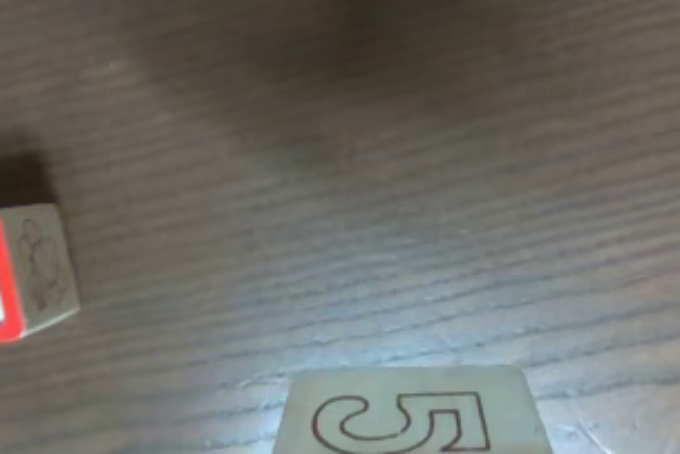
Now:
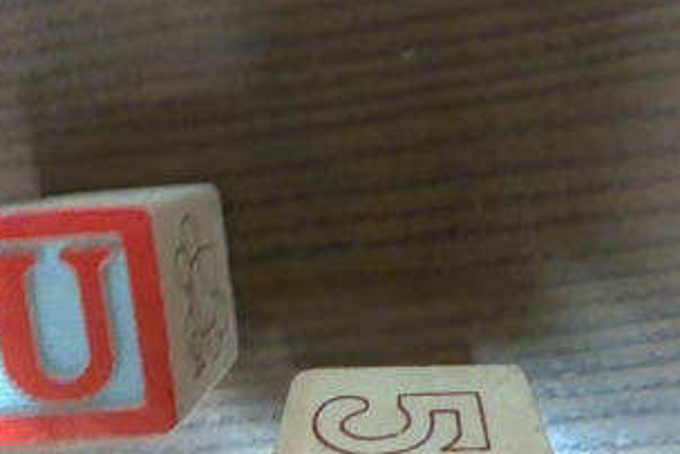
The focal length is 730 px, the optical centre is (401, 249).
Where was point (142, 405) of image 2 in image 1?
[2, 323]
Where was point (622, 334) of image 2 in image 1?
[311, 271]
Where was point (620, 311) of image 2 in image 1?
[308, 258]
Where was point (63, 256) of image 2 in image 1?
out of view
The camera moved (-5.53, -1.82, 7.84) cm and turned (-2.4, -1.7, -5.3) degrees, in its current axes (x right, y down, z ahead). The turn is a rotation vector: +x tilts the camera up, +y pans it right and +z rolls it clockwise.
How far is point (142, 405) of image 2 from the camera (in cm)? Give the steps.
Match in image 1: (2, 323)
Lens distortion: small
Corrected for the turn = (2, 323) rotated by (2.4, 1.7, 5.3) degrees = (27, 256)
Parallax in y = 256 - 405 = -149 px
Pixels from centre = 256 - 249 = 7 px
Depth = (focal length · move down - pixels from centre · move ahead) / parallax = (730 · (-1.82) - 7 · 7.84) / (-149) = (-1328.6 - 54.88) / (-149) = -1383.48 / (-149) = 9.3 cm
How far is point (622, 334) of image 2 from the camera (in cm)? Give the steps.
Match in image 1: (311, 271)
Lens distortion: small
Corrected for the turn = (311, 271) rotated by (2.4, 1.7, 5.3) degrees = (333, 233)
Parallax in x = 333 - 622 = -289 px
Pixels from centre = 333 - 401 = -68 px
Depth = (focal length · move right - pixels from centre · move ahead) / parallax = (730 · (-5.53) - (-68) · 7.84) / (-289) = (-4036.9 - (-533.12)) / (-289) = -3503.78 / (-289) = 12.1 cm
